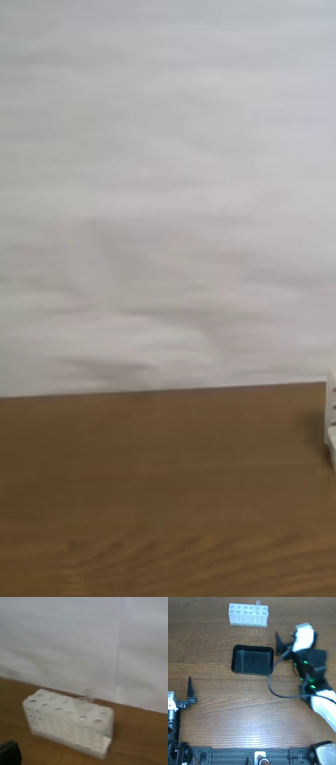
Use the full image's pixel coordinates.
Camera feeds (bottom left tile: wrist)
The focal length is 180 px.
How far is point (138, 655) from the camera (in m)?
0.429
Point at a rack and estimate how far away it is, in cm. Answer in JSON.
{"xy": [69, 725], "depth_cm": 34.8}
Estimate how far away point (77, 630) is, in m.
0.443
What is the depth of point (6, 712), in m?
0.476
